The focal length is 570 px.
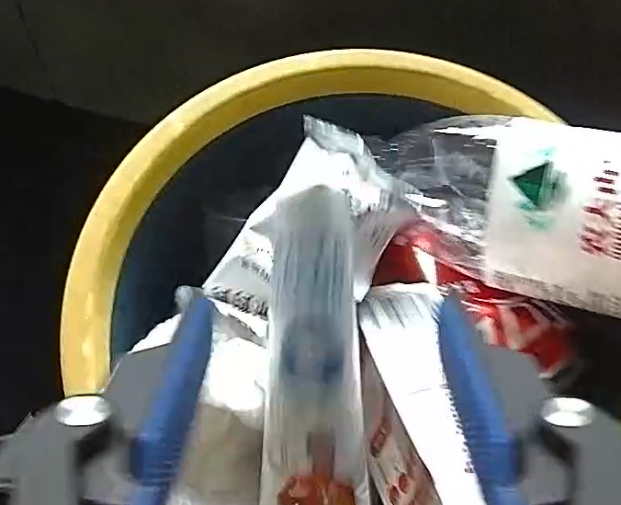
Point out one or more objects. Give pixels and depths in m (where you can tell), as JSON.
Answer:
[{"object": "carton", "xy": [425, 446], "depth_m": 0.159}, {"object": "red can", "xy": [522, 322], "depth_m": 0.216}, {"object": "clear plastic bottle", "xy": [586, 221]}]

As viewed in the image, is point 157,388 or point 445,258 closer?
point 157,388

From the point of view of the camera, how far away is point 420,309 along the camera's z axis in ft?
0.690

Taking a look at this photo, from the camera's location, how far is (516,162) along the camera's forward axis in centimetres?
18.4

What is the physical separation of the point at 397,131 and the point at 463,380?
17.1 cm

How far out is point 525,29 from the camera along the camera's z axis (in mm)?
491

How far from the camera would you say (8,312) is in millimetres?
808

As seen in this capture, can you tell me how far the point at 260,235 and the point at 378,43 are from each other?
0.441 m

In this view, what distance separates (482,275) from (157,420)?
15.3cm

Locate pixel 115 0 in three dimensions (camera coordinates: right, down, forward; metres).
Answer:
(-0.239, -0.296, 0.604)

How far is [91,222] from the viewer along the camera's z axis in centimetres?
19.1

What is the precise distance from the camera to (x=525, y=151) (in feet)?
0.600

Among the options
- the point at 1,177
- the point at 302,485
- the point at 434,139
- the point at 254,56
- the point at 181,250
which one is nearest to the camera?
the point at 302,485

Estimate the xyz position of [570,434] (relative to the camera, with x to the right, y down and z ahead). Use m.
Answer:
(0.038, 0.028, 0.076)

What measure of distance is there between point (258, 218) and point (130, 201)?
1.85 inches

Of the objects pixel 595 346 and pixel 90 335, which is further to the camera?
pixel 595 346

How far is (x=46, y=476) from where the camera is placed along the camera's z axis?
2.67 inches

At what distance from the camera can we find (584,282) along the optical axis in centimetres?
17.8
